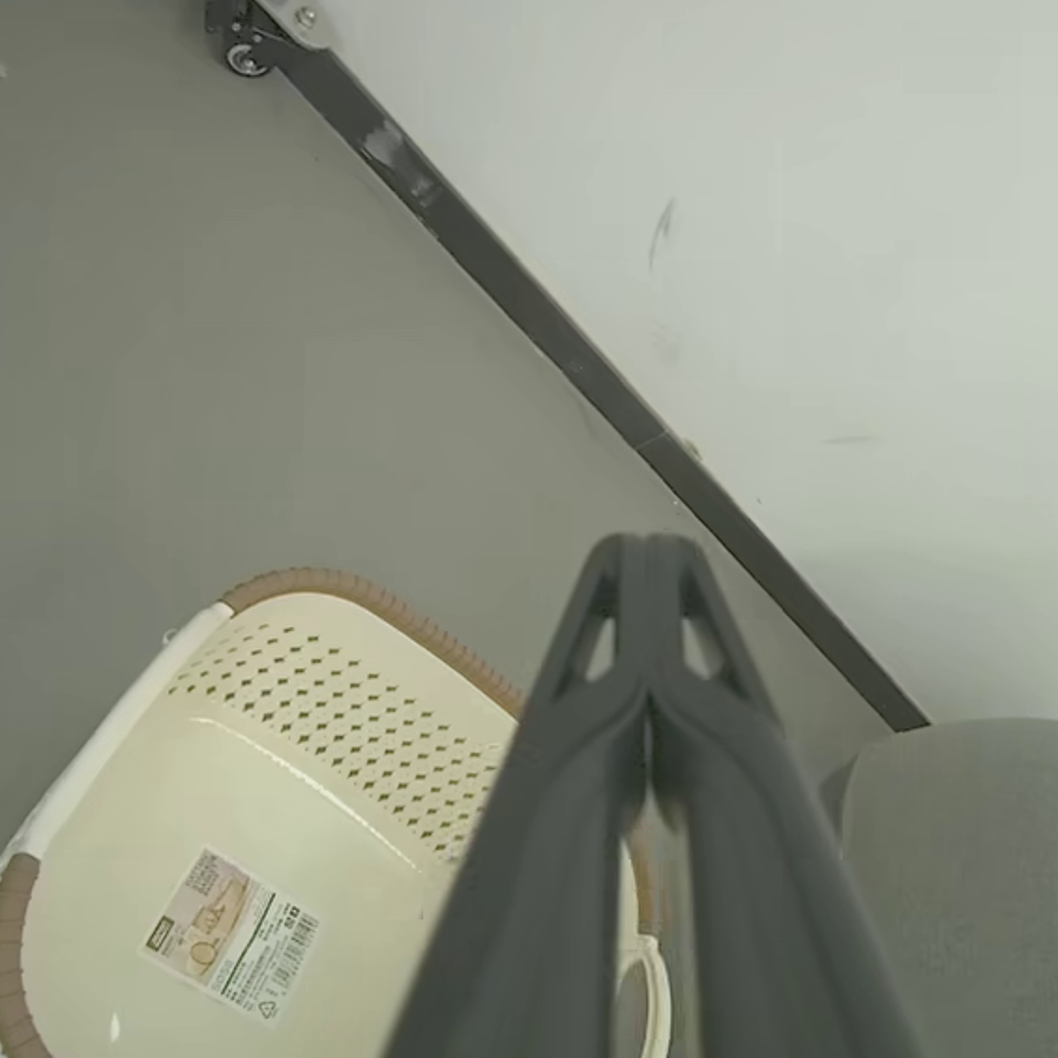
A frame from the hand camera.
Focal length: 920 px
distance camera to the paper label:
48.5cm.
